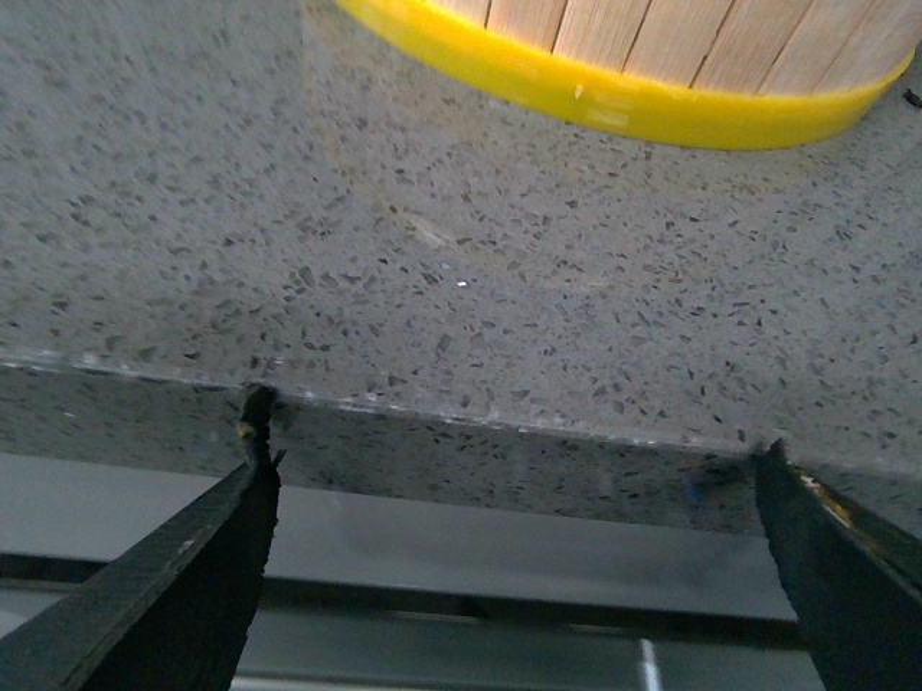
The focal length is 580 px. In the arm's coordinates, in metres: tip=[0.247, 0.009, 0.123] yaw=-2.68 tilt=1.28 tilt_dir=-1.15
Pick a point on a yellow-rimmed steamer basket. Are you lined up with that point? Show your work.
Yellow-rimmed steamer basket: at (689, 72)
Where the gripper would land if lowered straight down: (510, 474)
Offset right in the image: about 0.040 m
Offset up in the image: about 0.090 m
Image right, in the arm's axes = (cos(yaw), sin(yaw)) = (cos(-2.68), sin(-2.68)) = (-0.895, -0.445)
Image up, in the arm's axes = (-sin(yaw), cos(yaw)) = (0.445, -0.895)
Move = offset right * image right + offset up * image up = 0.040 * (-0.895, -0.445) + 0.090 * (0.445, -0.895) = (0.004, -0.098) m
Target = tip + move = (0.247, 0.009) + (0.004, -0.098) = (0.251, -0.089) m
Distance to move = sqrt(0.004^2 + (-0.098)^2) = 0.098 m
Lined up (within 0.02 m)? 0.098 >= 0.02, so no
